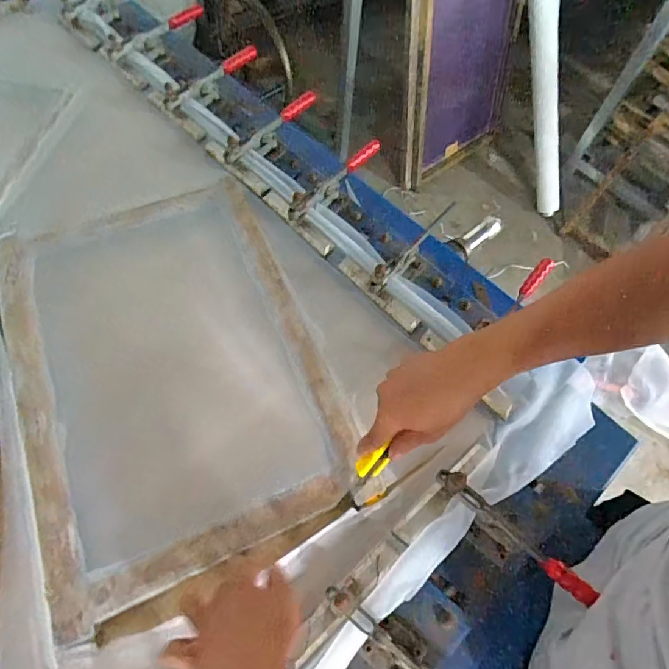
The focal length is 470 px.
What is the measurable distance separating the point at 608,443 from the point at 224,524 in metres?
0.501

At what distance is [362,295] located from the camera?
0.666 metres

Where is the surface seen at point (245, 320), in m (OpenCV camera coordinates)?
(-0.123, -0.019, 0.648)

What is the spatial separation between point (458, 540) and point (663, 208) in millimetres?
1652

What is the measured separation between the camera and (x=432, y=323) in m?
0.640

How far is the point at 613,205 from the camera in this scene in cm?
167.9

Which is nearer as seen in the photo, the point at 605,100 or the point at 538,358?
the point at 538,358

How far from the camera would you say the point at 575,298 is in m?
0.384

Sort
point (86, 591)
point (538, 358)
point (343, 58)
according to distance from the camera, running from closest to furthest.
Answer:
point (538, 358), point (86, 591), point (343, 58)

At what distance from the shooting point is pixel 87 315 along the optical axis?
0.633m

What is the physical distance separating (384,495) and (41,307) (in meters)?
0.510

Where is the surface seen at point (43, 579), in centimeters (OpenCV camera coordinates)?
(-30.1, 25.3, 48.6)

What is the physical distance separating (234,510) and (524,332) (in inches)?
14.24

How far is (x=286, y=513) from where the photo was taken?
524mm

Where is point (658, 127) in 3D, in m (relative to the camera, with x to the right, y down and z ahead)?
(1.139, -0.726, 1.636)

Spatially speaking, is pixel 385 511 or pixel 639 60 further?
pixel 639 60

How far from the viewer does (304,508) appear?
0.529 m

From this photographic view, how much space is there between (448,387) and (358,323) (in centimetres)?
24.4

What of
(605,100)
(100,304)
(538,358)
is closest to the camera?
(538,358)

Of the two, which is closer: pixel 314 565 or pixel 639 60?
pixel 314 565

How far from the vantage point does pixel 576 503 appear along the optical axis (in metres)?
0.572

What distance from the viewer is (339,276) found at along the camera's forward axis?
680 mm

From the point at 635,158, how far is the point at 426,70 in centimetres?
80.4
